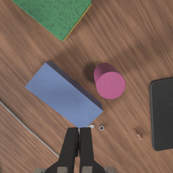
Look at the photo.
1. How much farther forward along the tool axis is the bolt than the fingertips?
approximately 122mm
2. aim check on the cylinder, tolerance 30mm
no
3. State whether the phone appears left or right of the gripper.
right
4. You're trying to reach the bolt. Move left or right?
right
5. Checking alignment with the nut: does the arm go left or right?
right
6. What's the distance to the phone from the camera position?
approximately 283mm
